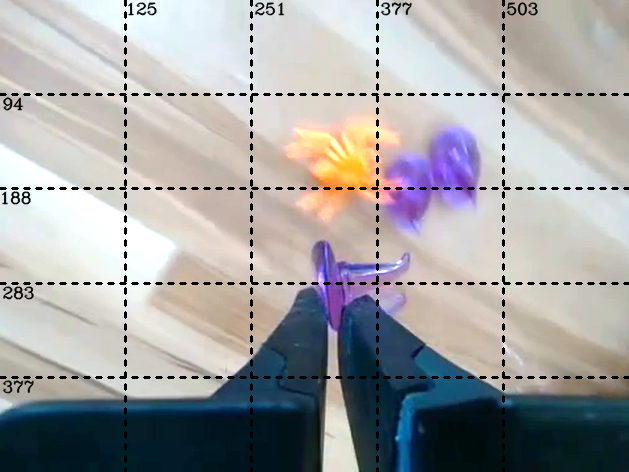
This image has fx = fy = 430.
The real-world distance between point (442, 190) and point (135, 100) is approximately 99 mm.
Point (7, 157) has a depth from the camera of 139 mm.
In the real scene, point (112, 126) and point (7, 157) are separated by 42 mm, point to point.
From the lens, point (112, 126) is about 132 mm away.
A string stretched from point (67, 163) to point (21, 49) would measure 36 mm.
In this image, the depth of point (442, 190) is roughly 135 mm.
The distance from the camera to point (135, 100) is 128 mm.
